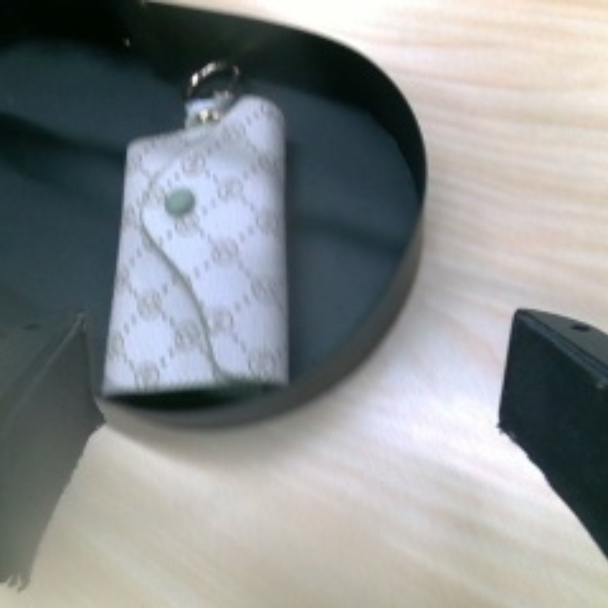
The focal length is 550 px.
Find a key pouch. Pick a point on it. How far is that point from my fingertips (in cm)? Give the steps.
Where the fingertips would meet: at (291, 335), depth ≈ 11.2 cm
Key pouch: at (206, 249), depth ≈ 17.8 cm
Forward = object depth − fingertip depth = 17.8 − 11.2 = 6.6 cm
Right of the fingertips ≈ -2.2 cm
Down from the fingertips ≈ -2.4 cm
Straight-line distance = √(forward² + right² + down²) = √(6.6² + (-2.2)² + (-2.4)²) = 7.4 cm
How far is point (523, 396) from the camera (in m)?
0.091
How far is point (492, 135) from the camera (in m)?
0.199
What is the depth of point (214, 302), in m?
0.170
